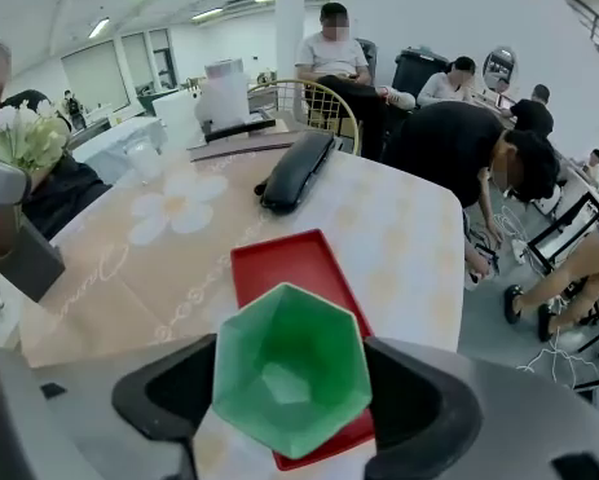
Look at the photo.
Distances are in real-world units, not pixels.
From pixel (188, 110) to pixel (145, 337) it is 4.319 m.
The vector from pixel (379, 318) to pixel (167, 201) has a length of 0.347 m.
Depth-wise, of pixel (259, 251) and pixel (167, 201), the nearer is pixel (259, 251).
The camera depth at pixel (171, 92) is 3.027 m.
